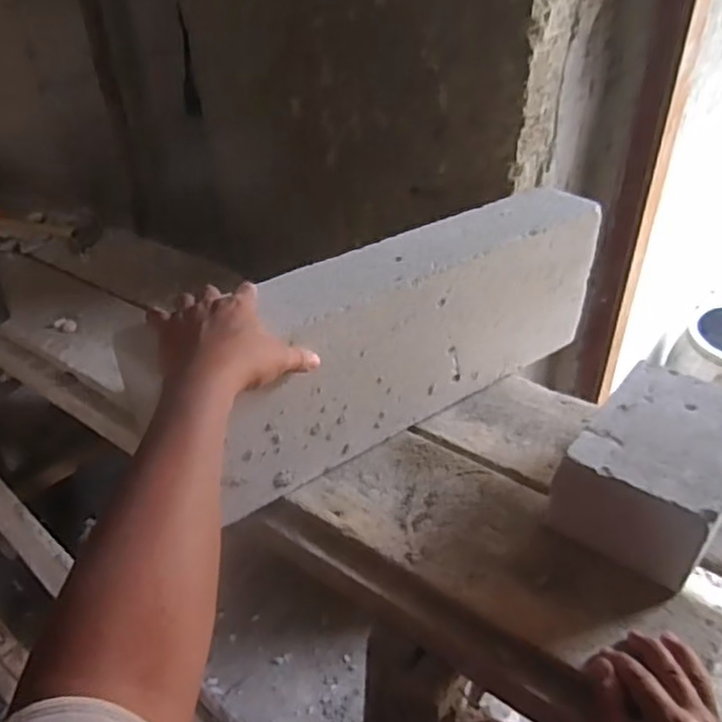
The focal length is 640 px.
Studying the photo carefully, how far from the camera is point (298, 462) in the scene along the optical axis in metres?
0.662

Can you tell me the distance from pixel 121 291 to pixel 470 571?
29.65 inches

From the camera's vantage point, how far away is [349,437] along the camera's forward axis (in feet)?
2.287

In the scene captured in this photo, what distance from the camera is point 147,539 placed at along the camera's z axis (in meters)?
0.354

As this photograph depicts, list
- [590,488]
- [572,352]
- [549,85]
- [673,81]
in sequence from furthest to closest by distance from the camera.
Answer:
1. [572,352]
2. [673,81]
3. [549,85]
4. [590,488]

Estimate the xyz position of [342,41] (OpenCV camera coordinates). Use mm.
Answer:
(-29, -484, 1021)

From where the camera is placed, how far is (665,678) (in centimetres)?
47.1

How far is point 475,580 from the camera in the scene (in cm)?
58.2

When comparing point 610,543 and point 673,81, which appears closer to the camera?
point 610,543

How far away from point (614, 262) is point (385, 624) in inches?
34.99

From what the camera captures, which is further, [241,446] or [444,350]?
[444,350]

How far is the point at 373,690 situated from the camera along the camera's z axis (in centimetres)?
63.9

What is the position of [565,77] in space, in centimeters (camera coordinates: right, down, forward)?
(29.1, -40.1, 95.6)

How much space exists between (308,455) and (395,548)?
0.434 ft

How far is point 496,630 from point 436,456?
8.80 inches

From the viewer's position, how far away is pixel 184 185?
5.393ft

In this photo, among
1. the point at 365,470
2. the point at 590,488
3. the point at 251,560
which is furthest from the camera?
the point at 251,560

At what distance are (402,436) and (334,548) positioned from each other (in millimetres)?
174

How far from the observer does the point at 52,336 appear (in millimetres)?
931

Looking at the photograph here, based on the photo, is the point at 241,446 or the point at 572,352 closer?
the point at 241,446

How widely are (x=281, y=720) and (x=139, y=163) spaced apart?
1387 mm

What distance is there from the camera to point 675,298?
233.3cm

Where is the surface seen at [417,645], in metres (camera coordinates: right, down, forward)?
(0.052, 0.261, 0.568)
